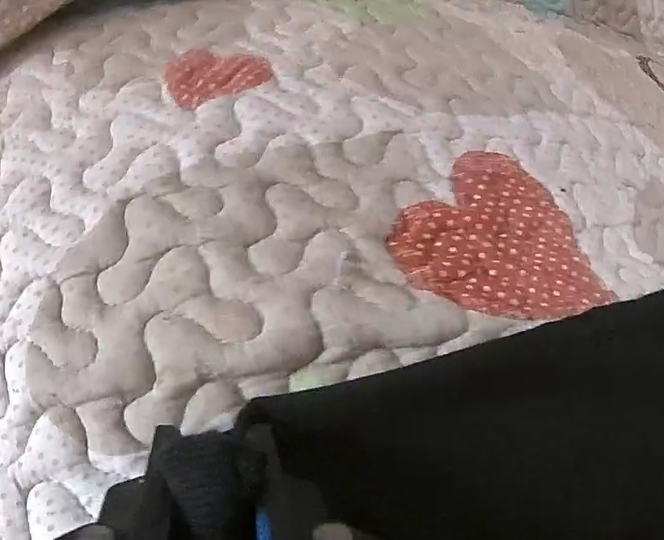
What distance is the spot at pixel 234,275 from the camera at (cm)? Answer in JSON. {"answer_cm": 14.5}
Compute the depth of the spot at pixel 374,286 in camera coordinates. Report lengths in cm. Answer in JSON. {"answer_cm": 15.4}
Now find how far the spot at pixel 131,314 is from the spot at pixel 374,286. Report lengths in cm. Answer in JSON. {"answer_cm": 7.3}
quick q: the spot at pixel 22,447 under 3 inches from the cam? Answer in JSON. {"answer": false}
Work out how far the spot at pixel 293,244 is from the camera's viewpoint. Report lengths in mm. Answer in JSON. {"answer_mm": 155}
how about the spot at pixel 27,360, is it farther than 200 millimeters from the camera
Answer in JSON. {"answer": false}
